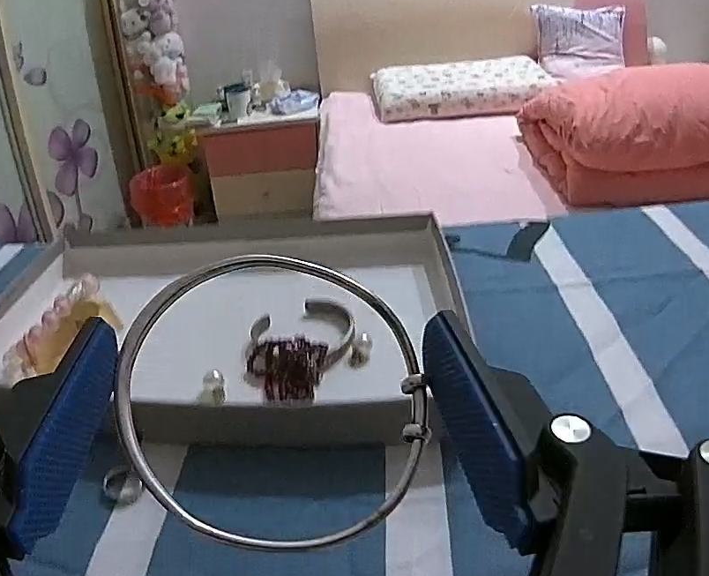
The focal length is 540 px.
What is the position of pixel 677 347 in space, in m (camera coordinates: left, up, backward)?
(-0.209, -0.048, -0.307)

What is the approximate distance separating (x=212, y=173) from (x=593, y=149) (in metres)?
1.456

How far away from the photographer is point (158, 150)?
2102 millimetres

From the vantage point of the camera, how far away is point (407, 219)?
1.419 ft

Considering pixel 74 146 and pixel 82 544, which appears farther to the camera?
pixel 74 146

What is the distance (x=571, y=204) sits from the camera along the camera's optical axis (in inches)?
46.53

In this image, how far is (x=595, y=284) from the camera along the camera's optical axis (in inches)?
14.99

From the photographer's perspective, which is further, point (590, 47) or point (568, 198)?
point (590, 47)

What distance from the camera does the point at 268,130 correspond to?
1942 mm

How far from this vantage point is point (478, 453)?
89 millimetres

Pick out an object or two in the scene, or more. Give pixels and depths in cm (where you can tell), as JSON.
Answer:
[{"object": "small ring", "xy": [122, 485]}, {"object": "thin silver bangle", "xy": [272, 535]}, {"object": "striped cloth", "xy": [668, 361], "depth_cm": 29.9}]

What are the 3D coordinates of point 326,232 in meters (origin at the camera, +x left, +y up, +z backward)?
(0.022, 0.045, -0.437)

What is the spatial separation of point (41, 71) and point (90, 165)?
45.5 centimetres

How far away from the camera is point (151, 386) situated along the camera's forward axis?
1.046ft

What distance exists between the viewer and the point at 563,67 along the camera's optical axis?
1.876 m

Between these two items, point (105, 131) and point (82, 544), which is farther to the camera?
point (105, 131)

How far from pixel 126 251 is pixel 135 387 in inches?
6.54

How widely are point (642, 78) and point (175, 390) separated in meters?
1.310
